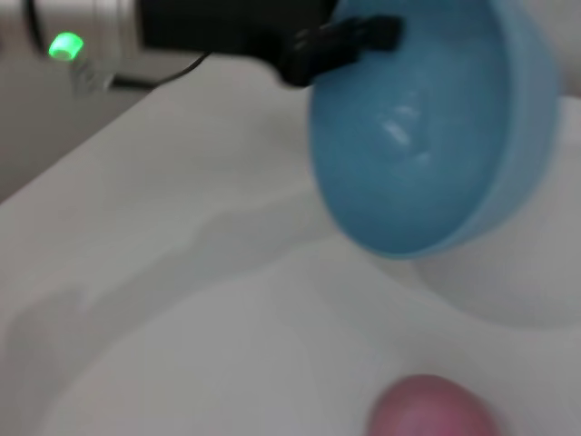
(1) Quick one: depth of the spot at (363, 105) (centimetres)? Leave out the unit.
Solution: 34.2
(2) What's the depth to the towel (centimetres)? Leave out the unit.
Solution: Not visible
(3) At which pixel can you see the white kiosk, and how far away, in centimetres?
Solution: Not in view
(4) Any peach in view?
Solution: Yes
(5) Not the pixel distance, the real one: how far is the spot at (510, 356) from the spot at (457, 415) (centimetres)? Leave out the unit.
Solution: 4.9
